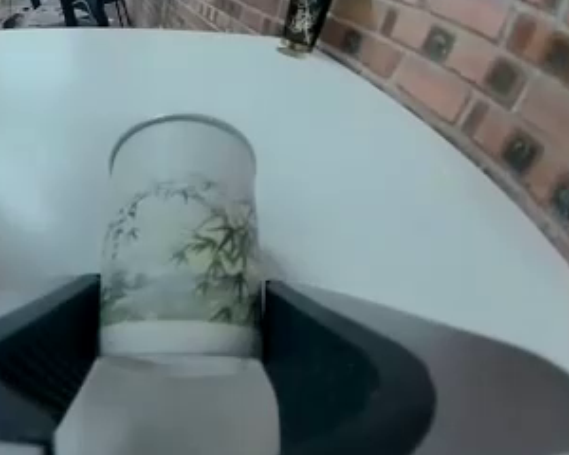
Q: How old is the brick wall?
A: I can't tell the wall's age from a photo.
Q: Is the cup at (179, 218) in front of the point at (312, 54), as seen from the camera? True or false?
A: True.
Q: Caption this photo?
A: A gripper holds a pale cup printed with green leaves over a white table beside a brick wall.
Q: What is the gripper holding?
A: It is holding a whitish cup with a green leafy, bamboo-like print.
